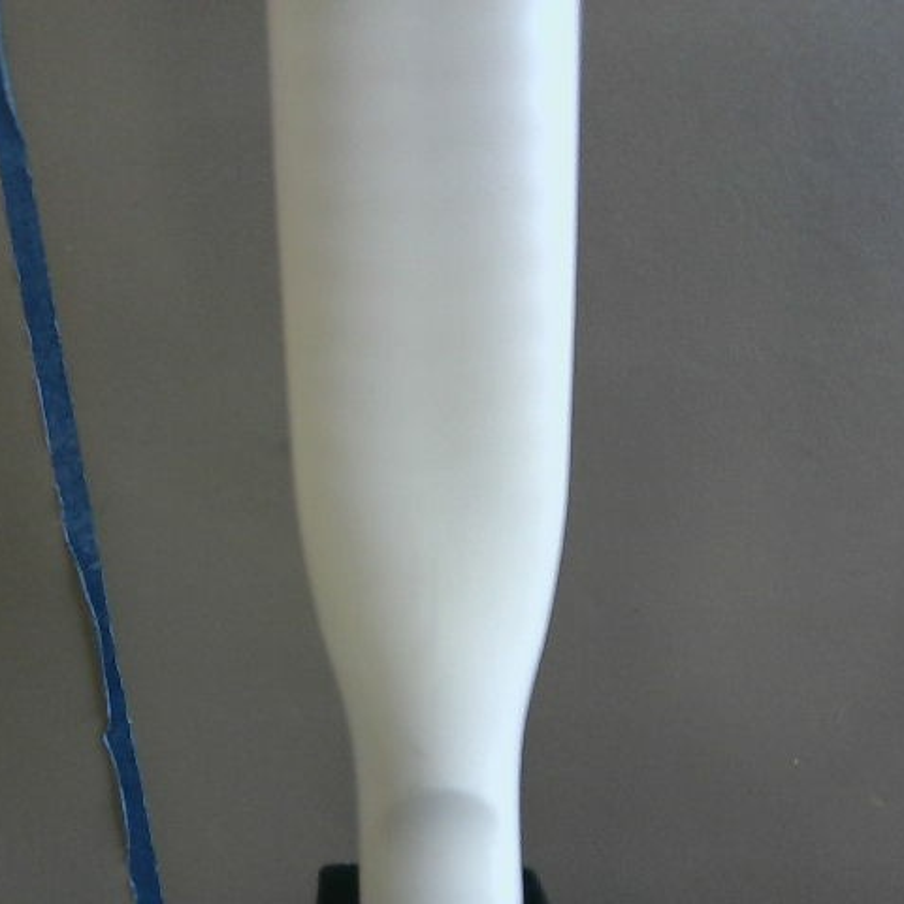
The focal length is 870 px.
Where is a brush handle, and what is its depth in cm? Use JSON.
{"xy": [426, 113], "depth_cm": 10.3}
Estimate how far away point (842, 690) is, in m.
0.244
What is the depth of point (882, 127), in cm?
21.7
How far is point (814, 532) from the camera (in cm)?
23.8
